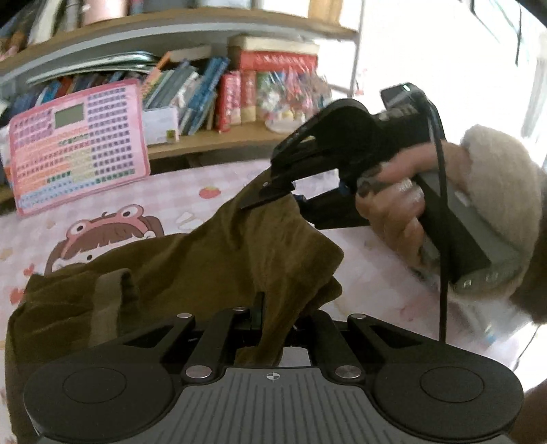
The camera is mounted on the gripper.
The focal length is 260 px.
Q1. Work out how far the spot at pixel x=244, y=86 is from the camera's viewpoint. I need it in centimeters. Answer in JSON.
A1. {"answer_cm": 54.3}

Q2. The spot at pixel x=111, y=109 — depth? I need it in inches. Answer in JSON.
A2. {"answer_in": 14.7}

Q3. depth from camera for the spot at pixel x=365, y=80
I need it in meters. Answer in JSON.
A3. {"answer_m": 0.490}

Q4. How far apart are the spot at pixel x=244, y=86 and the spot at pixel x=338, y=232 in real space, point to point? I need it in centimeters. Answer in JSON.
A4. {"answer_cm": 43.3}

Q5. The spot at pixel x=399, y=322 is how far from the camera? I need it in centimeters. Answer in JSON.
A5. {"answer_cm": 25.0}

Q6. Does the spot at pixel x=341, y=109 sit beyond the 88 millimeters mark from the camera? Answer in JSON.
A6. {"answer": true}

